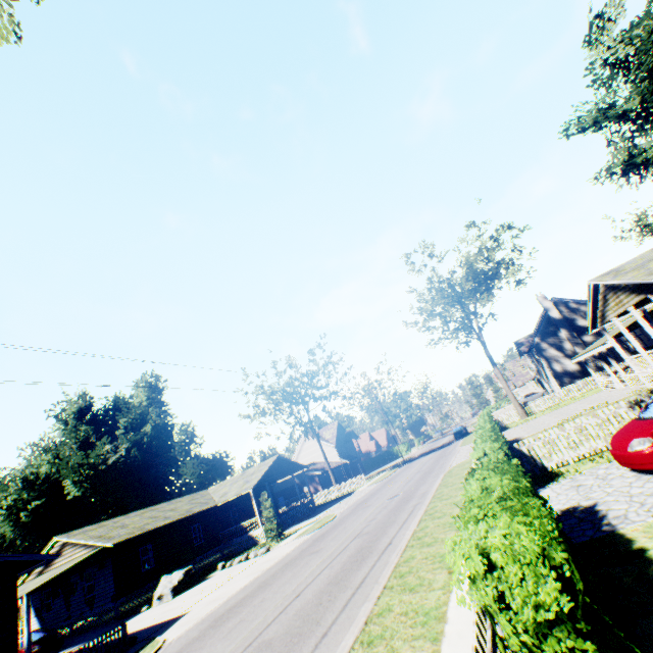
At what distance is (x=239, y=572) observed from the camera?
63.6 ft

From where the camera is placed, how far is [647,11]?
3353 centimetres

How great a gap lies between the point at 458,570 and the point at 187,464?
76.4 m

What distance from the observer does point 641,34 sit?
34562 mm

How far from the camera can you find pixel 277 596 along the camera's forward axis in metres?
11.7

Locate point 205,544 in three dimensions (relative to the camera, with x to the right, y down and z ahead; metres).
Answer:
(-10.90, 19.63, 29.42)

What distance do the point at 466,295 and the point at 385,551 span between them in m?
38.4

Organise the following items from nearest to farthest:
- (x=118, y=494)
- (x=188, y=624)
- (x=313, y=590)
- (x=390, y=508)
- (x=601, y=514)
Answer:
(x=601, y=514) < (x=313, y=590) < (x=188, y=624) < (x=390, y=508) < (x=118, y=494)

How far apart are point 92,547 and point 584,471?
101 feet

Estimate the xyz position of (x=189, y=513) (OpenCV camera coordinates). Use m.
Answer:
(-11.90, 16.24, 28.31)

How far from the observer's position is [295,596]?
10.8m

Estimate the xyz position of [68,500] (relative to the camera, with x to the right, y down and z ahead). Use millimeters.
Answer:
(-33313, 22495, 42219)

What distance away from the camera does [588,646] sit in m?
2.90

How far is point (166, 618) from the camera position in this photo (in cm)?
1588

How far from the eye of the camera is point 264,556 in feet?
68.9

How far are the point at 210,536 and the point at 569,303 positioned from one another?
4874cm

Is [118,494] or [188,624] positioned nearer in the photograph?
[188,624]

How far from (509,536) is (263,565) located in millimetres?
18682

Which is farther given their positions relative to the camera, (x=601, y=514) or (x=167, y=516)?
(x=167, y=516)

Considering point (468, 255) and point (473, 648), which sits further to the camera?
point (468, 255)

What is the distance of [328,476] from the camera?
2112 inches

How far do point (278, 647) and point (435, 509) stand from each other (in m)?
8.07

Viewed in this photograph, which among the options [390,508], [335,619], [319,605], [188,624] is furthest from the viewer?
[390,508]
